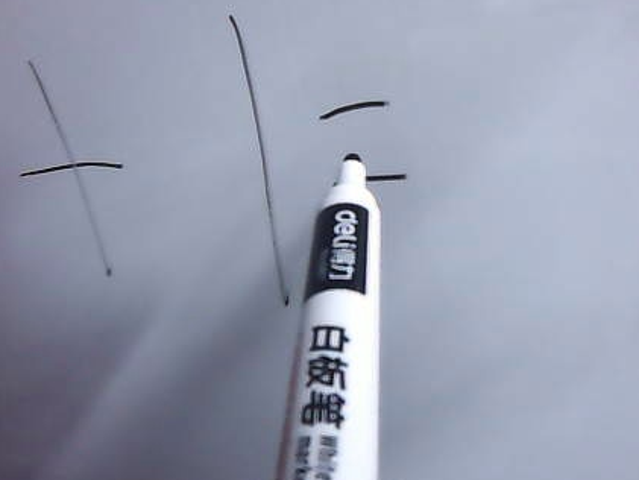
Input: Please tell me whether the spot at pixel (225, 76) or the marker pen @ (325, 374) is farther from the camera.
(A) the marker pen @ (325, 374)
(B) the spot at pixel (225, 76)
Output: (B)
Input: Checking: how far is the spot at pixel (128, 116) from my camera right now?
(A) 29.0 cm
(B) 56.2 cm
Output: (A)
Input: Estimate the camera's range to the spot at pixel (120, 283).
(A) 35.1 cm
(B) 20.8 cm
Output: (A)
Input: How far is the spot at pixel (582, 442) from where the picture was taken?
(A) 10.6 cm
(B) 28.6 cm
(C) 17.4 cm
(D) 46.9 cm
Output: (B)
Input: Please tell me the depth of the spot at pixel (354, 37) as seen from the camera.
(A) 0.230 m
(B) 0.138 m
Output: (A)
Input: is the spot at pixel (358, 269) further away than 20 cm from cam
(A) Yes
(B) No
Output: (B)
